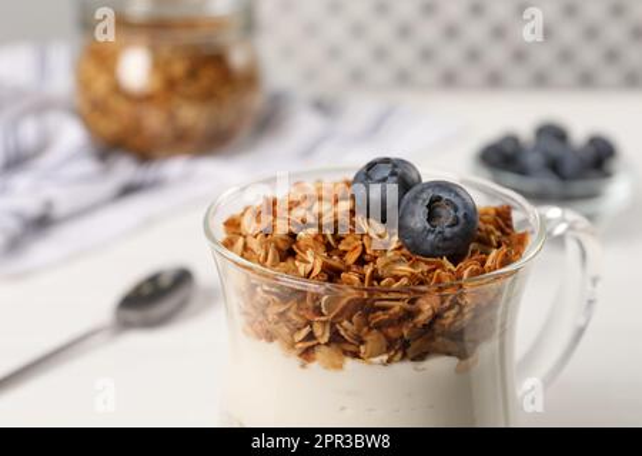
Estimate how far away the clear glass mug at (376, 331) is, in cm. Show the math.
Opposite edges: (222, 294), (597, 294)
Physical size ~ 9.3 cm
Size in pixels = 597 - 222 = 375 px
Focal length ~ 1430 px
Distance = focal length * physical size / size in pixels = 1430 * 9.3 / 375 = 35.5 cm
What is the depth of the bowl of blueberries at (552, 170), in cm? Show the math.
Opposite edges: (479, 149), (629, 195)
Physical size ~ 5.9 cm
Size in pixels = sqrt((629 - 479)**2 + (195 - 149)**2) = 157 px
Distance = focal length * physical size / size in pixels = 1430 * 5.9 / 157 = 53.7 cm
